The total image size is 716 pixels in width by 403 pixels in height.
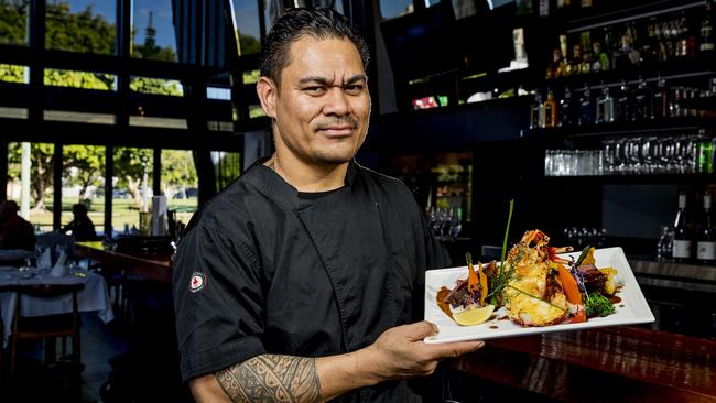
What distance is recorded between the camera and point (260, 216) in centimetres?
151

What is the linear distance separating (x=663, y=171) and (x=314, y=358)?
3733mm

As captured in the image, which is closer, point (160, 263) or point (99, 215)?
point (160, 263)

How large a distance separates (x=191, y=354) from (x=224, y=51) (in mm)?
10133

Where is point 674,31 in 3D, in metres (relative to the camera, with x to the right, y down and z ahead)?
(1.98, -1.06, 4.54)

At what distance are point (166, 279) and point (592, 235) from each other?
9.53ft

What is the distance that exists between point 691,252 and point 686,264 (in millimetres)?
225

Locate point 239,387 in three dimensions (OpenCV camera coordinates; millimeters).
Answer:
(-223, 350, 1370)

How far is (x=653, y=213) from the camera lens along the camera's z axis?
5234mm

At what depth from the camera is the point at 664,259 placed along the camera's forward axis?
4.44 m

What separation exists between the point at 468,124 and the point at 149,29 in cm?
640

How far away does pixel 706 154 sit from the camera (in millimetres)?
4281

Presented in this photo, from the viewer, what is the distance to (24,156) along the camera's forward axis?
10.3m

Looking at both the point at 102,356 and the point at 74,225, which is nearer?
the point at 102,356

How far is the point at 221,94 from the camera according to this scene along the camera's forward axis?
11.4 meters

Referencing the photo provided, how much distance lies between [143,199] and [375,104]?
17.2 feet

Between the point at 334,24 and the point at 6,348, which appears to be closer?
the point at 334,24

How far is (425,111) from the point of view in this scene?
682cm

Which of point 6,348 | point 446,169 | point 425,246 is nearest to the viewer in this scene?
point 425,246

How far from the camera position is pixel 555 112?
5.19m

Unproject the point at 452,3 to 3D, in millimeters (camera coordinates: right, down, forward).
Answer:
(833, -1748, 6422)

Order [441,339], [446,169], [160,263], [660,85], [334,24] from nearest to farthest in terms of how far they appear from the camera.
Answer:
1. [441,339]
2. [334,24]
3. [160,263]
4. [660,85]
5. [446,169]

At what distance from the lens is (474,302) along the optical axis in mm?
1503
